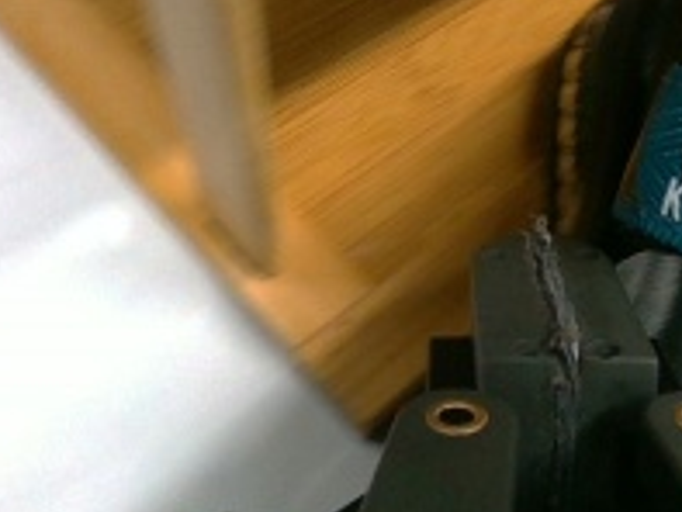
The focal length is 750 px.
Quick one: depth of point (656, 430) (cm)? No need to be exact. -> 7 cm
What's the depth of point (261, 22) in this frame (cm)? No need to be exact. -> 20 cm
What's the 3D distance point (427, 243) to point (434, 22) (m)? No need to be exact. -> 0.07 m
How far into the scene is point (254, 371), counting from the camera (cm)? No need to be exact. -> 16 cm
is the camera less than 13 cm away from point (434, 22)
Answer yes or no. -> No
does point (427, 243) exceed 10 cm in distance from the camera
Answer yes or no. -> Yes
